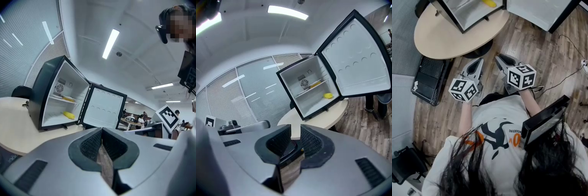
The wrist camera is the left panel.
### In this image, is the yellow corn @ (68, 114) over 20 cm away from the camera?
Yes

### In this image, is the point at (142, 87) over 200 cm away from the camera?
Yes

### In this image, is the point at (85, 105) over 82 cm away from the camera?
No

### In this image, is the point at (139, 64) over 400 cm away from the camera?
No

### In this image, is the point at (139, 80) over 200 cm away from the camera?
Yes

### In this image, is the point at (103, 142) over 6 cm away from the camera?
Yes

